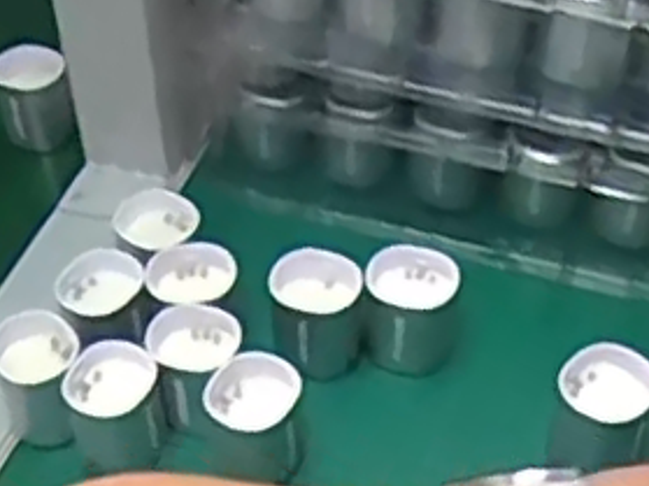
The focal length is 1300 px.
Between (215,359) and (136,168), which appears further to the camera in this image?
(136,168)

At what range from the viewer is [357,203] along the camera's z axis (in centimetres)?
50.8

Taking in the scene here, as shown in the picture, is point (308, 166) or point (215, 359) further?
point (308, 166)

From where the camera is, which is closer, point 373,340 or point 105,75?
point 373,340

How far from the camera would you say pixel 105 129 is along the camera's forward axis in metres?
0.511

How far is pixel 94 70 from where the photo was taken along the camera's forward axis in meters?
0.493

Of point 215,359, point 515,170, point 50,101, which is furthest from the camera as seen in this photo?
point 50,101

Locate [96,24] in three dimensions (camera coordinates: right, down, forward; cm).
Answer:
(-8.4, -8.1, 47.9)

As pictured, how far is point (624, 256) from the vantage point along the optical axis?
0.485m

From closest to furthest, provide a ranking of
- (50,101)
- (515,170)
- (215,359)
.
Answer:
(215,359), (515,170), (50,101)

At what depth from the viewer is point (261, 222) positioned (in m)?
0.518

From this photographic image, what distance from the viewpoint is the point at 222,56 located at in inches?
19.40

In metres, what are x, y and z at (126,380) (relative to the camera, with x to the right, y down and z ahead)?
(-0.064, 0.044, 0.416)

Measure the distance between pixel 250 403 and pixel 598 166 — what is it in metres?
0.150

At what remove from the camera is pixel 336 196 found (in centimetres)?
51.2

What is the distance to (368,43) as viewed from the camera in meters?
0.470

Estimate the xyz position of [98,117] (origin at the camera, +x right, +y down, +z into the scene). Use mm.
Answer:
(-89, -49, 508)

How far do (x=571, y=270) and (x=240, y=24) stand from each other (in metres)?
0.152

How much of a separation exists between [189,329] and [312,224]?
9.5cm

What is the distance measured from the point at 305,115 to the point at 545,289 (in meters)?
0.112

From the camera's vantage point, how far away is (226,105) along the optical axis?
0.507m

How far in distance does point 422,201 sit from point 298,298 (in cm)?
7.5

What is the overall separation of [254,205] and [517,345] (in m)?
0.123
